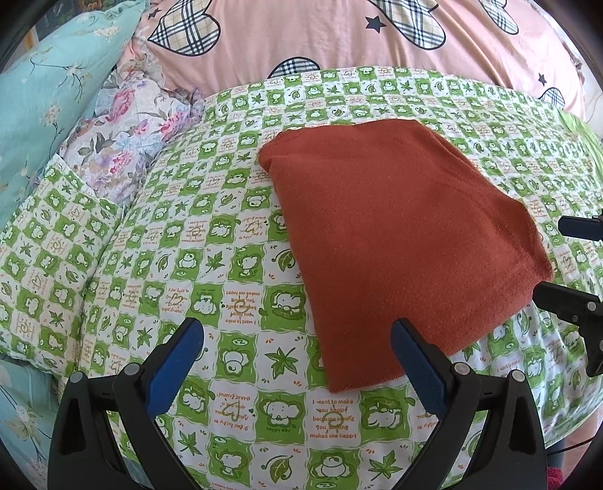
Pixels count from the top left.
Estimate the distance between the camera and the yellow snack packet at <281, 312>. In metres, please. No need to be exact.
I can't answer that: there isn't a yellow snack packet in the photo.
Order the floral pillow at <127, 136> and pixel <437, 238> by distance to the camera: which is closest?
pixel <437, 238>
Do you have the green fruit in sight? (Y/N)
N
Find a green-and-white patterned bedsheet. Give the pixel, then the depth in metres.
<211, 234>, 0.27 metres
Can you see a rust-orange garment? (Y/N)
Y
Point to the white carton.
I don't see the white carton anywhere in the frame.
